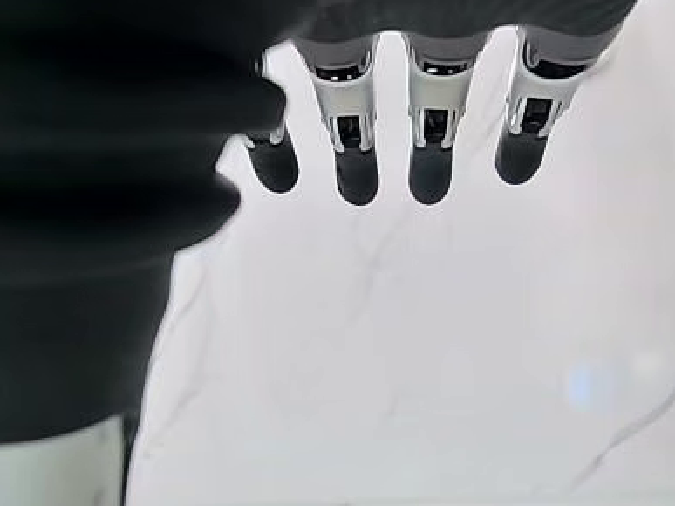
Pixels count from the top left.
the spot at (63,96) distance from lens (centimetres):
5.1
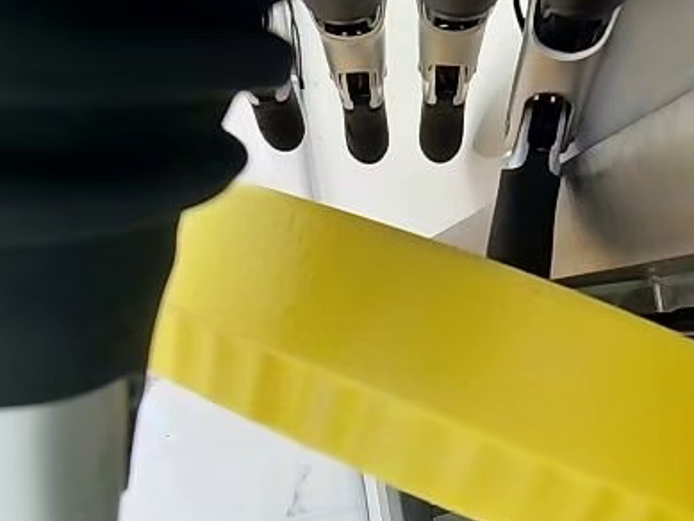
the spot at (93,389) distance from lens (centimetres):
6.6
